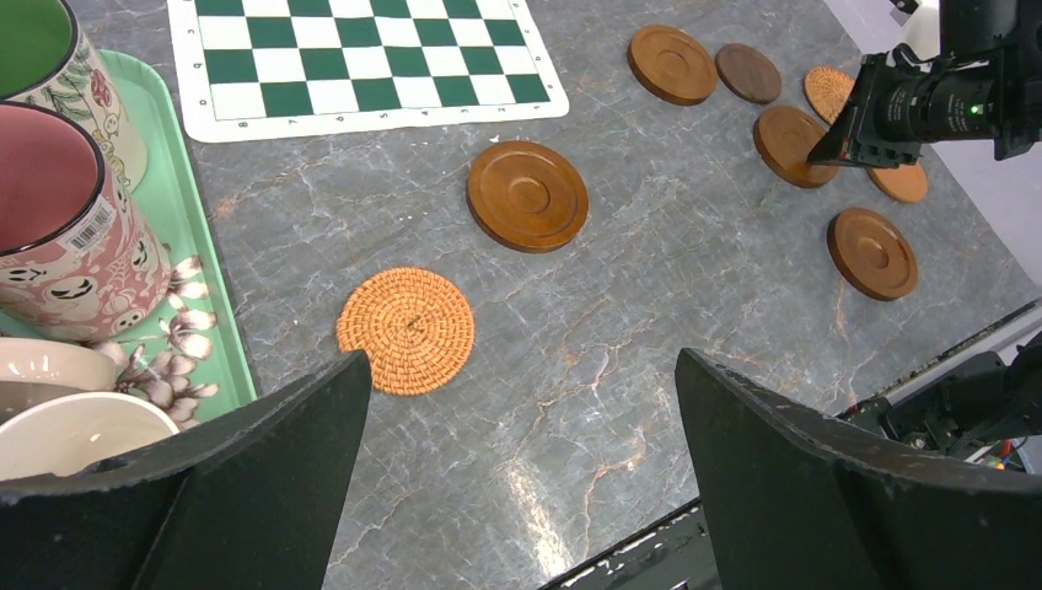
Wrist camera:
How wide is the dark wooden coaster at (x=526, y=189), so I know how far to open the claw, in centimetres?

10.7 centimetres.

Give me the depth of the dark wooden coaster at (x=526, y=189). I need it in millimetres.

471 millimetres.

